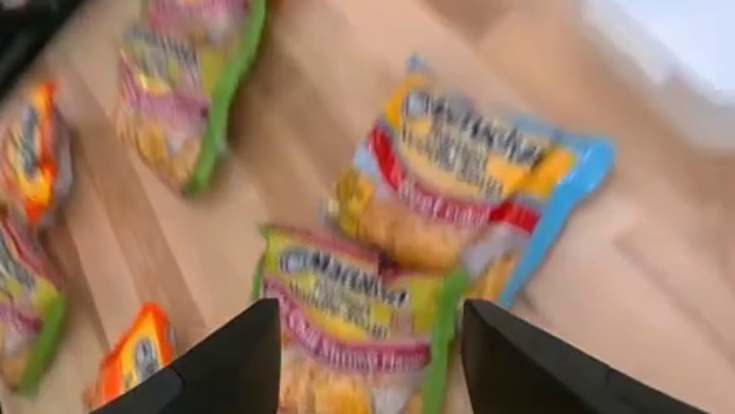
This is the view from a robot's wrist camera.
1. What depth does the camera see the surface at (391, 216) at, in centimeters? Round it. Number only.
30
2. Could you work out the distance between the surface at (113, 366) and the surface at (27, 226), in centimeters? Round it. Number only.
19
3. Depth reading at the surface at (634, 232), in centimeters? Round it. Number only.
28
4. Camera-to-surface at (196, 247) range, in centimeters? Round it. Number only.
40
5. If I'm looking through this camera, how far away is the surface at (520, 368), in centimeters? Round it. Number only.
8
